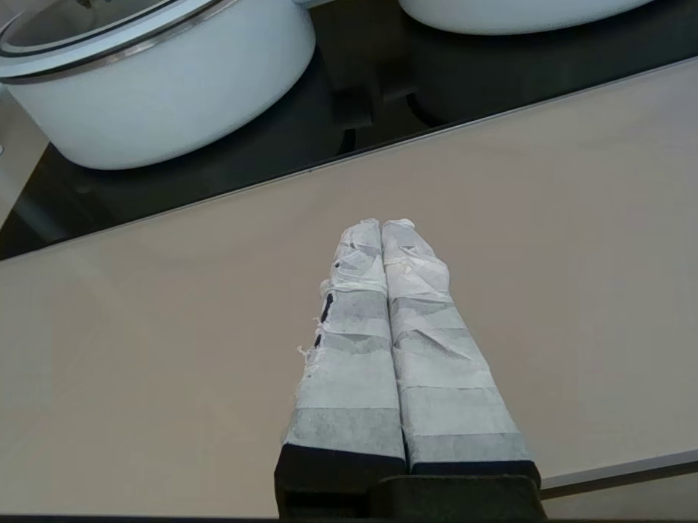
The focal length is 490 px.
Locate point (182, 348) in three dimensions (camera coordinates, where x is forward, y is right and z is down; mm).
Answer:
(308, -106, 56)

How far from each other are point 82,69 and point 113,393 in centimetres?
26.8

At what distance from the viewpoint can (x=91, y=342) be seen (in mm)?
332

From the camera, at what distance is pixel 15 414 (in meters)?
0.31

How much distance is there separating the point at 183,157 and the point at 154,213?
79 millimetres

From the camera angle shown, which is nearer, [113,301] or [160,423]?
[160,423]

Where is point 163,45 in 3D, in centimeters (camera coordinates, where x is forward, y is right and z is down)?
(40.2, -15.4, -17.9)

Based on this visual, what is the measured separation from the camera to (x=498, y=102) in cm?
40.5

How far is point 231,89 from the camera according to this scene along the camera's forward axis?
450 mm

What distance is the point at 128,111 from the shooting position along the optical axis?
42.3cm

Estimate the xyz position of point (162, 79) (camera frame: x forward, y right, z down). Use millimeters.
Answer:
(415, -160, -156)

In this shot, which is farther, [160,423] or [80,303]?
[80,303]

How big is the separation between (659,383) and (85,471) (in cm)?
29.9

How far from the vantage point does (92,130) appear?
1.431ft

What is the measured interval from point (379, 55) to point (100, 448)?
43.1cm

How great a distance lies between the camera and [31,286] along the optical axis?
393 mm

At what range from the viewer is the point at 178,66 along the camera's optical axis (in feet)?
1.37

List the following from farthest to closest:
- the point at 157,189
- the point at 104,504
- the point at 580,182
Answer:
the point at 157,189 → the point at 580,182 → the point at 104,504

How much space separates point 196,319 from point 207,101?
0.23 m

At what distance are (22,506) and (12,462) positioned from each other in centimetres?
3.3

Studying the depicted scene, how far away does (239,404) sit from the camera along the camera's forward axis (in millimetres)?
270

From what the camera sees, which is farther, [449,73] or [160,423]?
[449,73]

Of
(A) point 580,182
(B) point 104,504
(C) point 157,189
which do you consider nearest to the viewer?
(B) point 104,504
